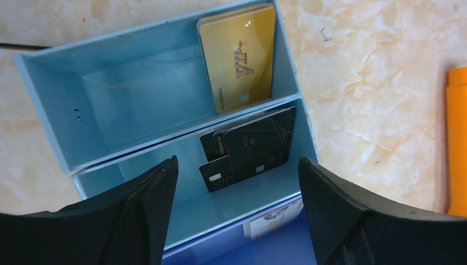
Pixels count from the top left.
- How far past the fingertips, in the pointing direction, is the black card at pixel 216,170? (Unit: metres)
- Estimated 0.031 metres.
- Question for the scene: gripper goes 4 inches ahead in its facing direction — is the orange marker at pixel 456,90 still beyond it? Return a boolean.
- true
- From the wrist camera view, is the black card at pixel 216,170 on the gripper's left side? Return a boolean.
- true
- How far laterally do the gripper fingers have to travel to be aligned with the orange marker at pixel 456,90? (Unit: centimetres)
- About 26.0 centimetres to the right.
